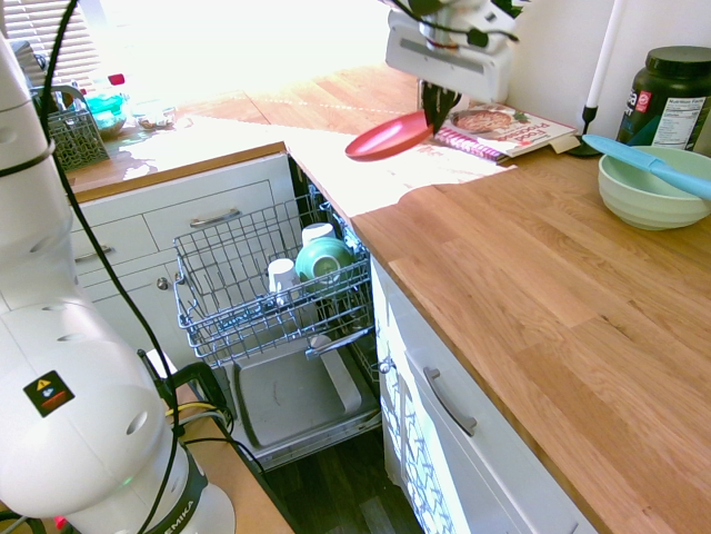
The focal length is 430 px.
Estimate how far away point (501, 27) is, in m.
0.572
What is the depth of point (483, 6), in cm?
57.1
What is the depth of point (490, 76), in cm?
60.8
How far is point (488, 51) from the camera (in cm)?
57.8
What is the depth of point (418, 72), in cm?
67.9
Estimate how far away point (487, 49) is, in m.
0.574
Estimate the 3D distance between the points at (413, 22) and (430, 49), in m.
0.045
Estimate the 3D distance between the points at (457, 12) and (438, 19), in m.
0.026
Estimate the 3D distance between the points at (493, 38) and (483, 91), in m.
0.081
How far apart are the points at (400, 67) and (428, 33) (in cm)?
9.6
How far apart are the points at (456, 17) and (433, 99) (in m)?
0.146
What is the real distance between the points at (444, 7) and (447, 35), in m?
0.084
